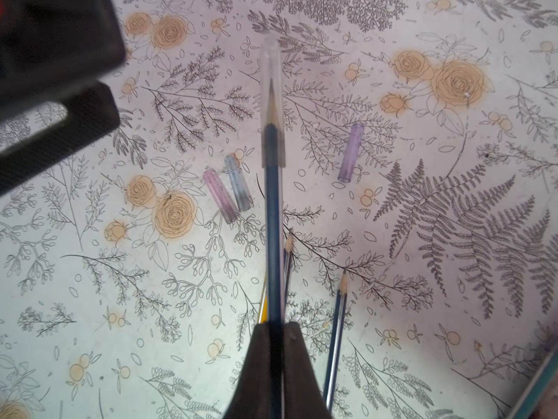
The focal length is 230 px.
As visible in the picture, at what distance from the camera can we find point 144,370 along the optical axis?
18.3cm

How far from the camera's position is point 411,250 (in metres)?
0.180

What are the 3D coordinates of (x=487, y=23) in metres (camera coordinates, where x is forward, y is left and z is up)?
(0.210, -0.185, 0.154)

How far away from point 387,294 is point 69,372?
258 millimetres

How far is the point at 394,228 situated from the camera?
7.27 inches

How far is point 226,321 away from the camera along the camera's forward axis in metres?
0.184

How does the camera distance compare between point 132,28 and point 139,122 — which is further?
point 132,28

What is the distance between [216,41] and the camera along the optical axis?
0.234m

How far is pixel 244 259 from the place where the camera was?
19.1 cm

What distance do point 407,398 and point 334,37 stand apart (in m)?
0.280

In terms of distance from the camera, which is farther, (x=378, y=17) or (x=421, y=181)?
(x=378, y=17)

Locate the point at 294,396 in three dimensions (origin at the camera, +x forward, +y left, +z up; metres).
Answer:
(0.062, -0.004, -0.046)

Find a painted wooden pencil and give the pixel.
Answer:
(274,235)

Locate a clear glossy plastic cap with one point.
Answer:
(272,103)

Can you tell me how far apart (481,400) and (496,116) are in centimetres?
19.6

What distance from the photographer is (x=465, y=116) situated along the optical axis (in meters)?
0.196

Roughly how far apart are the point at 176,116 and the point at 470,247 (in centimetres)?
26.7

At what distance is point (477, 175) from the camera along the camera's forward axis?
18.6 cm
